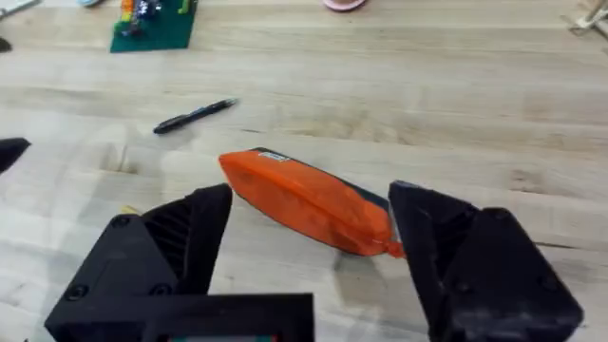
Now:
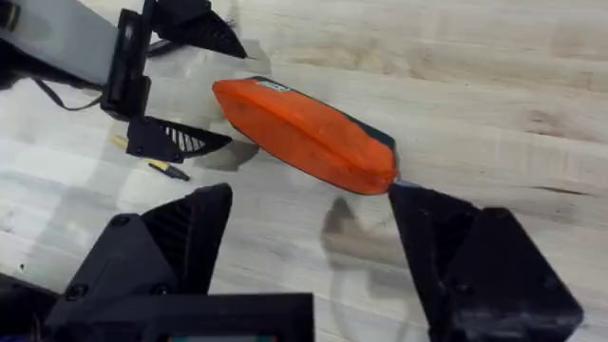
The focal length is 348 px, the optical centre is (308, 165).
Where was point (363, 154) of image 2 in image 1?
[358, 216]
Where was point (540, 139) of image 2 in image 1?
[524, 196]
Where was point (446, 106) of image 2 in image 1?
[434, 169]
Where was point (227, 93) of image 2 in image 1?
[232, 164]
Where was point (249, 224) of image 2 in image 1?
[253, 289]
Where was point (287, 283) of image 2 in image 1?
out of view
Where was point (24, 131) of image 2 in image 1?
[40, 205]
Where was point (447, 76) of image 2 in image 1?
[432, 142]
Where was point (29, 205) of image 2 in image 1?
[39, 278]
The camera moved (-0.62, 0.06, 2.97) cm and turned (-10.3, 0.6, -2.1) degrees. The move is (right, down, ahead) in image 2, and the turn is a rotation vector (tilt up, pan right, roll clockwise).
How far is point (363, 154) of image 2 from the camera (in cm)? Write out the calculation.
Same point in image 1: (358, 216)
Lens distortion: small
With the camera's turn undone = (358, 216) rotated by (10.3, -0.6, 2.1) degrees = (353, 155)
Disparity in x = 353 - 363 = -10 px
Pixels from centre = 353 - 308 = 45 px
Depth = (focal length × move right - pixels from centre × move ahead) / disparity = (348 × (-0.62) - 45 × 2.97) / (-10) = (-215.76 - 133.65) / (-10) = -349.41 / (-10) = 34.9 cm
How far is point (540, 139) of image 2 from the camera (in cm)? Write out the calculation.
Same point in image 1: (524, 196)
Lens distortion: small
With the camera's turn undone = (524, 196) rotated by (10.3, -0.6, 2.1) degrees = (518, 141)
Disparity in x = 518 - 540 = -22 px
Pixels from centre = 518 - 308 = 210 px
Depth = (focal length × move right - pixels from centre × move ahead) / disparity = (348 × (-0.62) - 210 × 2.97) / (-22) = (-215.76 - 623.7) / (-22) = -839.46 / (-22) = 38.2 cm
